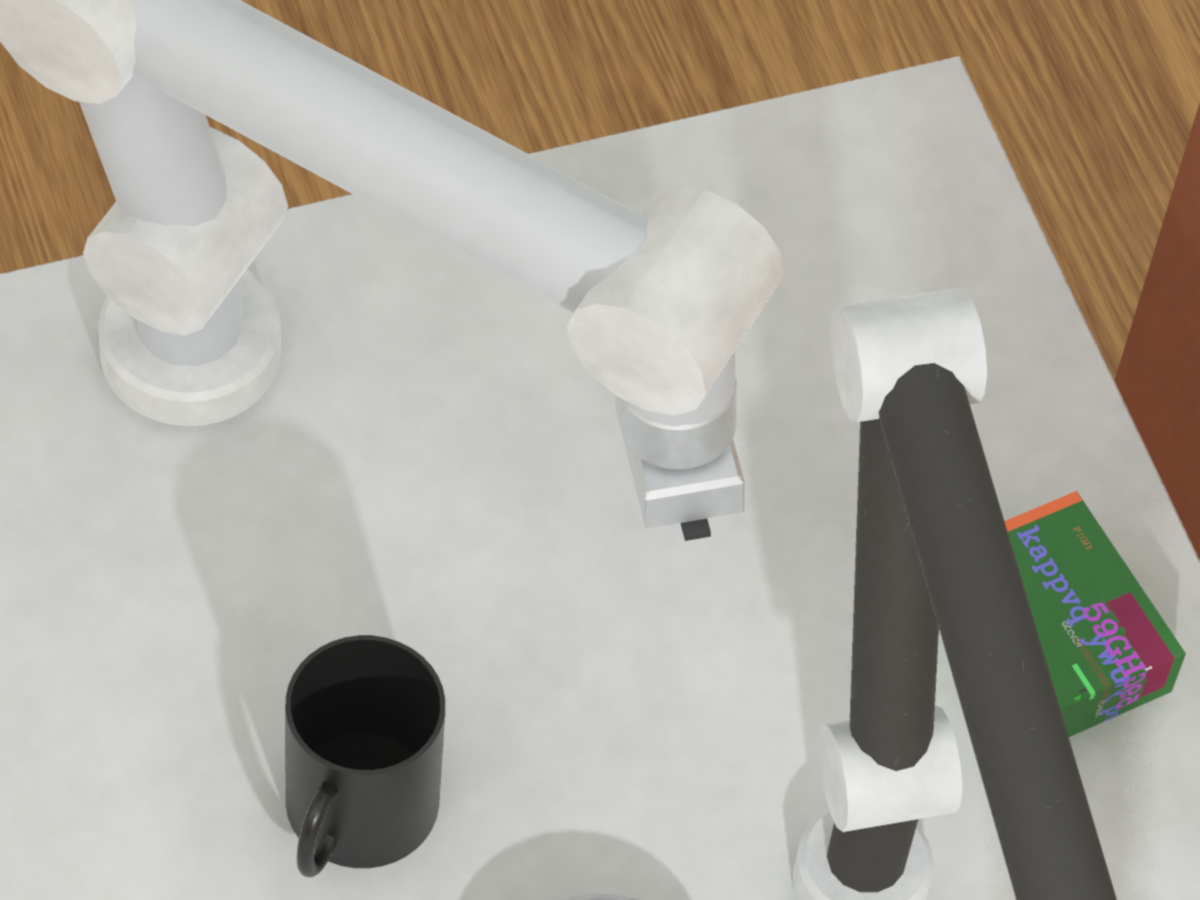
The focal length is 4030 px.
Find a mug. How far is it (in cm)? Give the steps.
Pixel: (362, 728)
Endpoints: (285, 756), (442, 756)
Size in pixels = 442 - 285 = 157 px
True size: about 8.8 cm
Distance = focal length * true size / size in pixels = 4030 * 8.8 / 157 = 225.9 cm
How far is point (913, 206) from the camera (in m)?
2.604
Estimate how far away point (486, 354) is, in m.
2.519
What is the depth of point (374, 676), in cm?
230.6
